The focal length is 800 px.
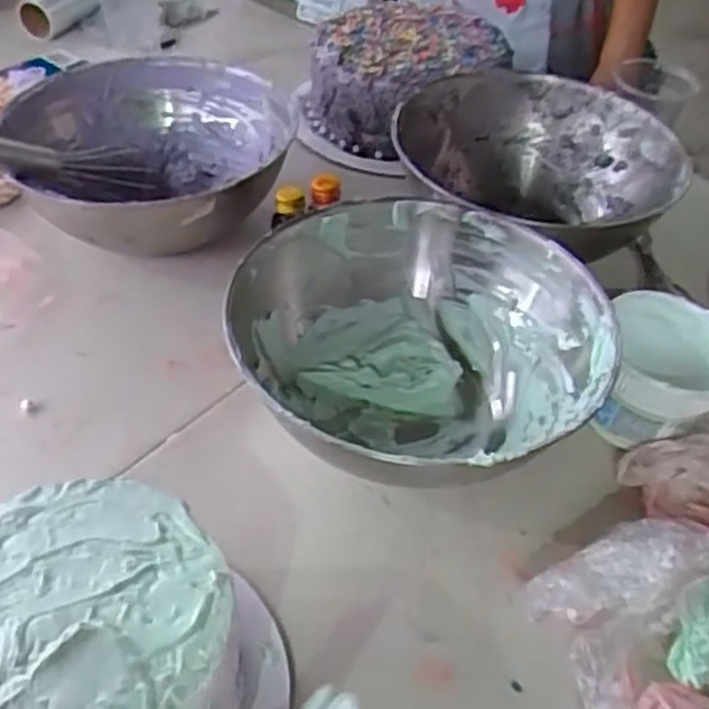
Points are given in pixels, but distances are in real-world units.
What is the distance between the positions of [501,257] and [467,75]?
10.10 inches

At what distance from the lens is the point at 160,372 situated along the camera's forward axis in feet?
1.928

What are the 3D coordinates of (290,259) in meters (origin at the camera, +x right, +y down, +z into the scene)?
(-0.045, -0.067, 0.567)

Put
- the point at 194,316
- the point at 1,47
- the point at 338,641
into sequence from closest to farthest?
1. the point at 338,641
2. the point at 194,316
3. the point at 1,47

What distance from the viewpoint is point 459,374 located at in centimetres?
58.2

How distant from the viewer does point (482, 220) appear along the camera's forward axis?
0.587m

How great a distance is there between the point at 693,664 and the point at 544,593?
0.081 meters

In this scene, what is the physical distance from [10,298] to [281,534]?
0.305 meters

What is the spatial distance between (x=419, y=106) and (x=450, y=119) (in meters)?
0.054

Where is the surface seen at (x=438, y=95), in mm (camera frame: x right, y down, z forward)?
(77, -238, 735)

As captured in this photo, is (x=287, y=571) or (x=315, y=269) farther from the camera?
(x=315, y=269)

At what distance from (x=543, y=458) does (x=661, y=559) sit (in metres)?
0.117

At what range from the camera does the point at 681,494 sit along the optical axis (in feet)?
1.690

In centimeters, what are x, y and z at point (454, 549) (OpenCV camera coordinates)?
(6.1, 12.0, 49.4)

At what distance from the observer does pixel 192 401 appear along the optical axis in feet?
1.849

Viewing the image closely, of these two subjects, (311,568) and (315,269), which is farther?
(315,269)

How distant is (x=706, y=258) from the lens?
2.421ft

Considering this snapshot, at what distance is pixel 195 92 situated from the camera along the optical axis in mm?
756

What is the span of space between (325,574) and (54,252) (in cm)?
36.6

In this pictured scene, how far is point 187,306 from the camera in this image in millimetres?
635

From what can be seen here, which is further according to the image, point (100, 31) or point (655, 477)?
point (100, 31)

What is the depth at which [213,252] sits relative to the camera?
0.679 meters

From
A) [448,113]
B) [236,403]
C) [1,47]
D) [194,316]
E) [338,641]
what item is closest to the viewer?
[338,641]
